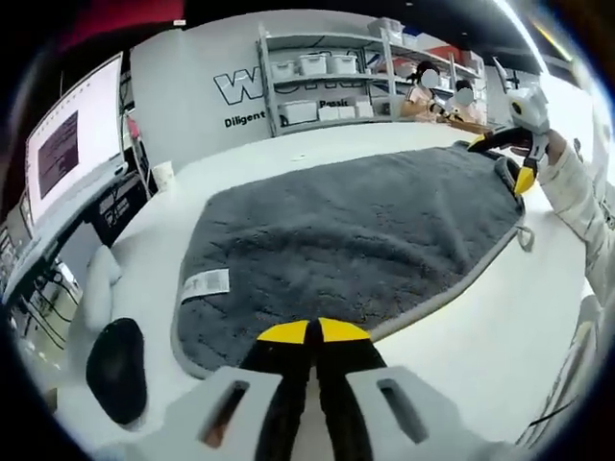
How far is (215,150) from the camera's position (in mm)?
2290

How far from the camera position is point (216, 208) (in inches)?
11.56

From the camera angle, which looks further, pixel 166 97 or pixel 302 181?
pixel 166 97

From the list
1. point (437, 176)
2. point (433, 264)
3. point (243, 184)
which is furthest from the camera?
point (243, 184)

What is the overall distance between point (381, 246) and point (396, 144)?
470mm

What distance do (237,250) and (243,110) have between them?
263.3 centimetres

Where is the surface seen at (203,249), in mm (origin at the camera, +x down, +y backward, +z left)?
(21, -205, 121)

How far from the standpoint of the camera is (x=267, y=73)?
1537mm

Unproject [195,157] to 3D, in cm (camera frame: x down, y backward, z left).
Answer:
(-94.6, -221.9, 150.9)

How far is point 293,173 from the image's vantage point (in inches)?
14.82

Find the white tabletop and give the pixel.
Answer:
[461,336]

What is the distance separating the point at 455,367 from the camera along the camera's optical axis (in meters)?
0.077

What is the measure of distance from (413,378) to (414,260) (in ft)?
0.387

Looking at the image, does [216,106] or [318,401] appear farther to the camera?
[216,106]

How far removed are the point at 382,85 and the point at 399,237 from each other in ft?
11.032

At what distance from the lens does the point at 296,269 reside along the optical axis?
0.165 m

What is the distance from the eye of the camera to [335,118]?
2.184 meters

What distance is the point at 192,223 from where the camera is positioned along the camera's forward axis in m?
0.276
